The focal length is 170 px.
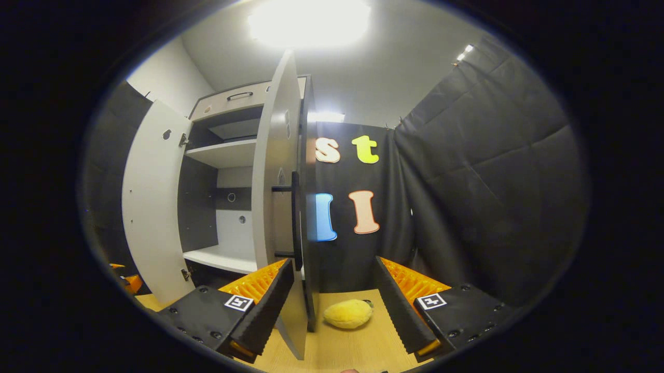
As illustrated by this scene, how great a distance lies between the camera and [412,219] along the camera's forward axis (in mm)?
972

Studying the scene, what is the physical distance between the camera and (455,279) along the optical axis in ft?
1.801

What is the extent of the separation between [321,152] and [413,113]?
2.360ft

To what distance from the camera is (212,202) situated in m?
0.712

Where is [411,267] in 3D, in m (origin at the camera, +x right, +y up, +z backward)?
(0.517, -0.570, -0.884)

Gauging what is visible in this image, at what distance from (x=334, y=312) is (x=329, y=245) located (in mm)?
486

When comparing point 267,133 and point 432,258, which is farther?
point 432,258

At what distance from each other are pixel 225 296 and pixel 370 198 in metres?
1.011

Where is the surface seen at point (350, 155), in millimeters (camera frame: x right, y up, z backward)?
(126, 268, -1108)

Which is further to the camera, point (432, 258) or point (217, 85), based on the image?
point (217, 85)

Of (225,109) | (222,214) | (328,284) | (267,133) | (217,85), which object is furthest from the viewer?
(217,85)

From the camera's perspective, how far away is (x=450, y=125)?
2.039ft

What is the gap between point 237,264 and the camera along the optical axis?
18.24 inches

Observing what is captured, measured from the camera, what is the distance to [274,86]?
0.206m

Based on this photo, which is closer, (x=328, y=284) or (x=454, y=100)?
(x=454, y=100)

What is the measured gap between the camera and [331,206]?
3.200 feet

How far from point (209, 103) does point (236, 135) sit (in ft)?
0.857

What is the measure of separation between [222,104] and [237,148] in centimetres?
26.1

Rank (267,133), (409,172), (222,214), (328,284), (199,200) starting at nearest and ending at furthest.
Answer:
(267,133) → (199,200) → (222,214) → (328,284) → (409,172)

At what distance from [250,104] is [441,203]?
1.033m

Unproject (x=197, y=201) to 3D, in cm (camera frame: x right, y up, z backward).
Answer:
(-62.2, -6.0, -58.3)

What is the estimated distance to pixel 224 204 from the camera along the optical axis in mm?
736

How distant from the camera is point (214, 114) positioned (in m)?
0.497
